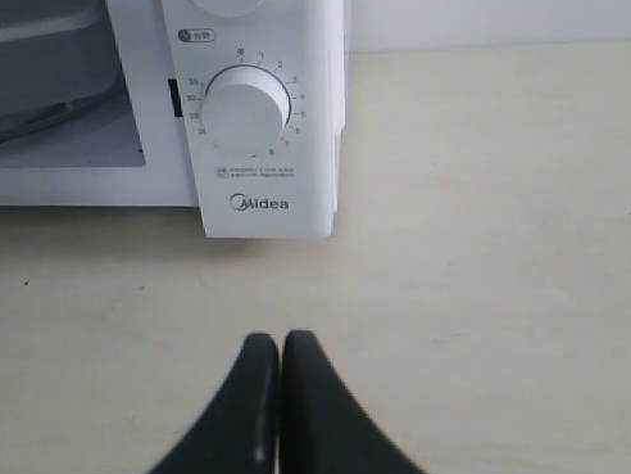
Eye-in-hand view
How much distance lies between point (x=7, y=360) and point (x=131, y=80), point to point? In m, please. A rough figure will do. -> Looks like 0.17m.
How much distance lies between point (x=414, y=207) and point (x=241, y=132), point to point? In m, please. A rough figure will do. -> Looks like 0.16m.
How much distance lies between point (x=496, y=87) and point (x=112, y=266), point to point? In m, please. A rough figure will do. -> Looks like 0.38m.
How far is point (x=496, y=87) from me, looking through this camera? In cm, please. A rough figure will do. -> Around 58cm.
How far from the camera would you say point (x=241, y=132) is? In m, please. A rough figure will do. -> About 0.33m.
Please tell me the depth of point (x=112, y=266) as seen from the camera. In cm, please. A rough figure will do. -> Depth: 41cm.
